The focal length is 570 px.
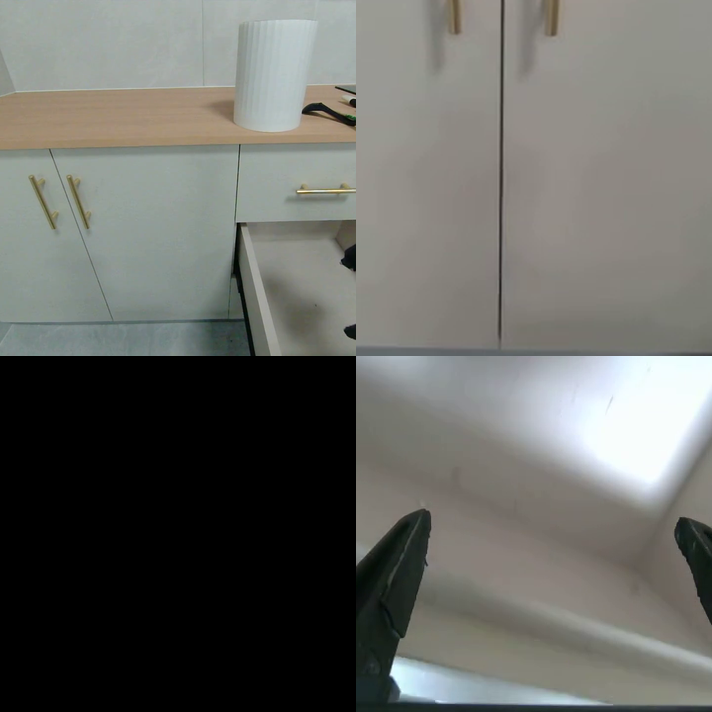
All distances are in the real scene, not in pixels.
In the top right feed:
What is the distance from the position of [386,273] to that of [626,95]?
33.2cm

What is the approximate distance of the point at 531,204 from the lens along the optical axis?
0.583 meters

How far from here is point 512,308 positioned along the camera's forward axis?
677 mm

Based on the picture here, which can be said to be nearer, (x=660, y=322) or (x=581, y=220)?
(x=581, y=220)

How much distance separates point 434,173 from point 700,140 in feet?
0.834

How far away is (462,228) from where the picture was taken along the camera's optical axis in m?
0.598

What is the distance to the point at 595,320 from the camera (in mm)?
693

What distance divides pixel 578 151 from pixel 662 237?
0.481ft

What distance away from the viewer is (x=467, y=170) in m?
0.555

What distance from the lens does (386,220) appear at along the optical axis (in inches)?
23.09

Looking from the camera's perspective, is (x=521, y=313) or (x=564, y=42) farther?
(x=521, y=313)

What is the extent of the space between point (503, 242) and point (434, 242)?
2.98 inches

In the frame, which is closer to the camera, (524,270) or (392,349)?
(524,270)

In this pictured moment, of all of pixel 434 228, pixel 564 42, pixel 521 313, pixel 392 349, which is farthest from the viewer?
pixel 392 349

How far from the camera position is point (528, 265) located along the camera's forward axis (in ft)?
2.079

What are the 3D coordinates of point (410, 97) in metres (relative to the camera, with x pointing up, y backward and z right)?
(0.071, -0.505, -0.111)

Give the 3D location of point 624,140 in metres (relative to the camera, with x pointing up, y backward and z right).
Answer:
(0.033, -0.543, 0.083)

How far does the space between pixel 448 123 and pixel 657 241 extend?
26.0 cm

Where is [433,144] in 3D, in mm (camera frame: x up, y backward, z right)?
(31, -536, -97)

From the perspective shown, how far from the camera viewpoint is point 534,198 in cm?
57.7

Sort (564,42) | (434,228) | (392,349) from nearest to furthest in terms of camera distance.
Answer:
(564,42) < (434,228) < (392,349)

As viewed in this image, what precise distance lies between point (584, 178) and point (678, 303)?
220mm

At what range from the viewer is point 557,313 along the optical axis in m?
0.683
